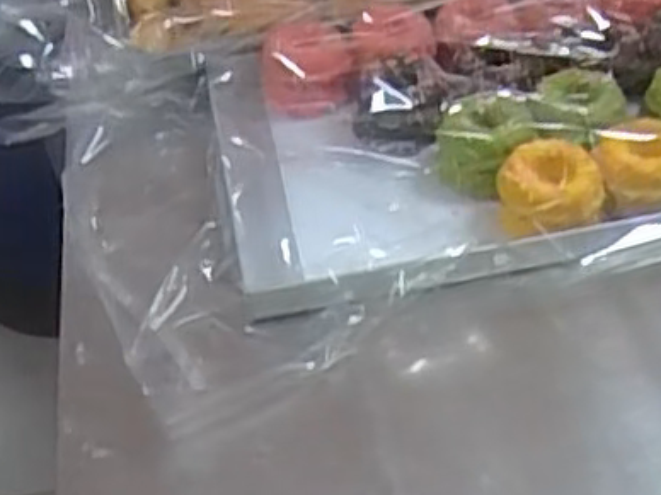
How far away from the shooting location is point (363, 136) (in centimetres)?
82.2

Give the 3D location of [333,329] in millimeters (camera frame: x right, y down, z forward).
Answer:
(2, 53, 721)

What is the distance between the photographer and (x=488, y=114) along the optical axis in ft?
2.590

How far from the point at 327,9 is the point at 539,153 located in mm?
226

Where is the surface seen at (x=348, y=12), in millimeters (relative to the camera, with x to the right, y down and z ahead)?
(15, -191, 871)

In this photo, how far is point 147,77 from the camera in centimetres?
86.1

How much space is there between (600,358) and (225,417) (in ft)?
0.792

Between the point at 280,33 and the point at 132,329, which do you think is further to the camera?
the point at 280,33

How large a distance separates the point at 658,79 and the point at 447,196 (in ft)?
0.609

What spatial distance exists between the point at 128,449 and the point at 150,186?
0.736ft

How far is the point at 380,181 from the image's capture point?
31.85 inches

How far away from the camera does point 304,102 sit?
859mm

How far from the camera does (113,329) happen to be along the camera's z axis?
0.732m

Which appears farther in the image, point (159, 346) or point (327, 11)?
point (327, 11)

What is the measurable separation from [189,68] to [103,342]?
9.93 inches

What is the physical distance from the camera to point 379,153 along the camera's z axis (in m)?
0.813

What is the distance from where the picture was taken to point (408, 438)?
0.685m

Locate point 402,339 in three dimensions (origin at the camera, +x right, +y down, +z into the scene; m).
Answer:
(0.049, 0.062, 0.742)

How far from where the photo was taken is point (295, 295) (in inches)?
28.81

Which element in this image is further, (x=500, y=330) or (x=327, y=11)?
(x=327, y=11)

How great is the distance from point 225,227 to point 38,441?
886 mm
